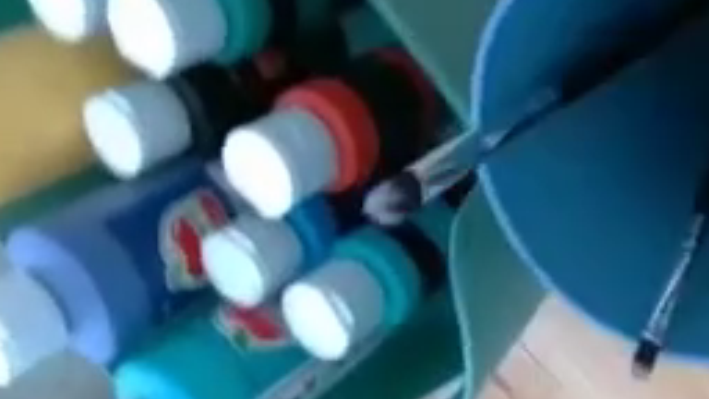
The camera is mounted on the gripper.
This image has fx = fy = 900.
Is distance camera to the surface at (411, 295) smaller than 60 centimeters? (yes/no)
Yes.
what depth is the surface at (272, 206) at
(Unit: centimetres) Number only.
27.5
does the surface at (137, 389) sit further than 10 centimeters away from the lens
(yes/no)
Yes.
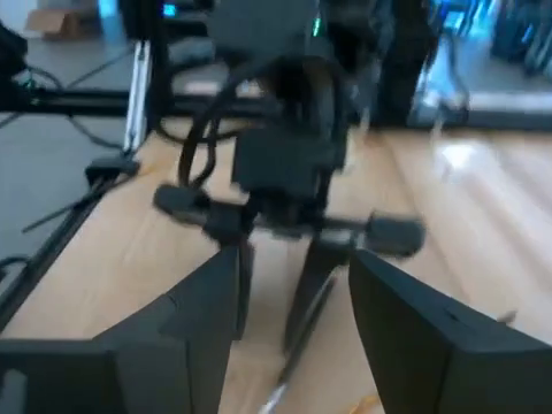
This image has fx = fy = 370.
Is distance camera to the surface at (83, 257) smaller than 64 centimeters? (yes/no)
Yes.
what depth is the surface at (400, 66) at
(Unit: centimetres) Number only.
52.0
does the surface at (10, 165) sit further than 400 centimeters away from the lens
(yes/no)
No.
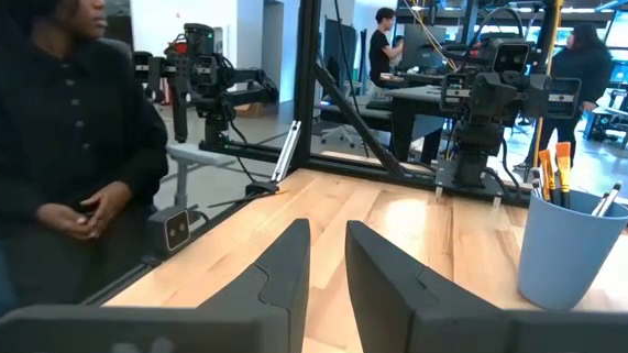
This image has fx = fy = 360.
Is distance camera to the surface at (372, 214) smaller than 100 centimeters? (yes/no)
Yes.
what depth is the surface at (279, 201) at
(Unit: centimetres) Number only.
63.4
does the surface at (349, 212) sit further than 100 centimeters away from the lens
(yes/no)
No.
